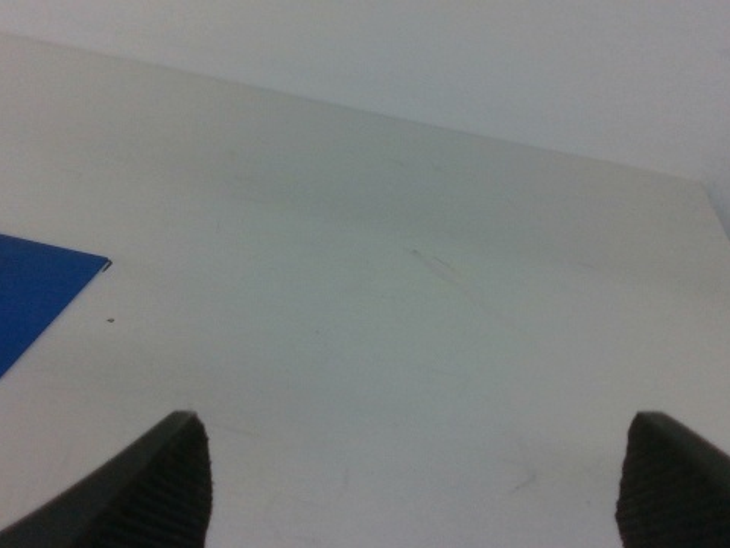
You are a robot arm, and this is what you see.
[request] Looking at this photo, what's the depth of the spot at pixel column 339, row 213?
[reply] About 47.4 centimetres.
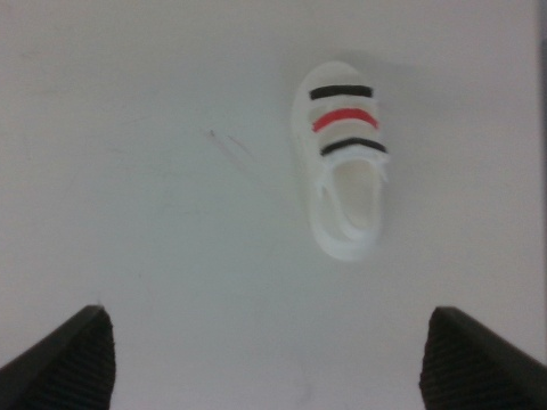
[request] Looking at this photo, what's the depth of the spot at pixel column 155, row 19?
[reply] About 37.1 centimetres.
